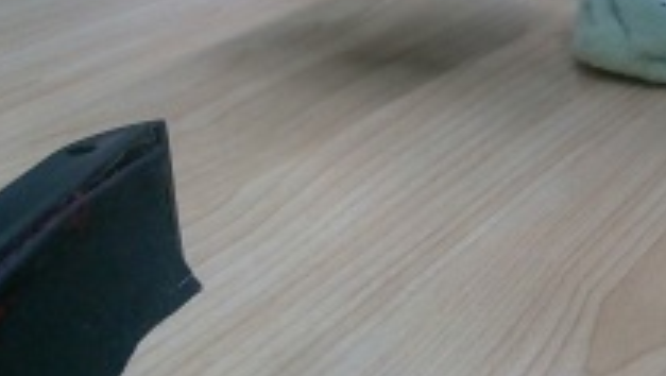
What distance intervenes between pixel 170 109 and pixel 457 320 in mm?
168

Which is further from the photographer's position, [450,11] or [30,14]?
[30,14]

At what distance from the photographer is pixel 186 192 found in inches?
9.63

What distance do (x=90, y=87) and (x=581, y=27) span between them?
21.5 cm

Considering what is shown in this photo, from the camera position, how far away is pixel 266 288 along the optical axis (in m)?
0.20

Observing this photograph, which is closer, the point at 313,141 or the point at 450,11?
the point at 313,141

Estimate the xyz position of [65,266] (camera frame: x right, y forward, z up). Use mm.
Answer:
(-27, 76, -8)

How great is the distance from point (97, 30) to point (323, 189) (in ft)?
0.70

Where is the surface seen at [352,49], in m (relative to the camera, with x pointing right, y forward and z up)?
(0.009, 0.319, 0.064)

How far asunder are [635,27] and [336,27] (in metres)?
0.15

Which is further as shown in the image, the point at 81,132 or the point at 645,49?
the point at 81,132

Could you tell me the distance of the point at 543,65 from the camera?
278 mm

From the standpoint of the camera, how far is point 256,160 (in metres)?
0.25

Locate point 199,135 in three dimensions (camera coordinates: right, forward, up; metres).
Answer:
(-0.050, 0.276, 0.021)

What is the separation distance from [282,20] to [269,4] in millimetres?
26

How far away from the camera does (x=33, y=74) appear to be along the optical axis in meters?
0.35

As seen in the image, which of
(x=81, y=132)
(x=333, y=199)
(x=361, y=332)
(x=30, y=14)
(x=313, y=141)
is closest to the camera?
(x=361, y=332)

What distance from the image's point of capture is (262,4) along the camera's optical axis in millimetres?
383

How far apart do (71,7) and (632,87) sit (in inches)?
12.68

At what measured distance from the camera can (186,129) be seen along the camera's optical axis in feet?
0.92

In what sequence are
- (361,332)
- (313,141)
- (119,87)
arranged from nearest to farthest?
(361,332)
(313,141)
(119,87)

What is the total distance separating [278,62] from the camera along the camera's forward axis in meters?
0.32

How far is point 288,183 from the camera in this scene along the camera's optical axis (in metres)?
0.24
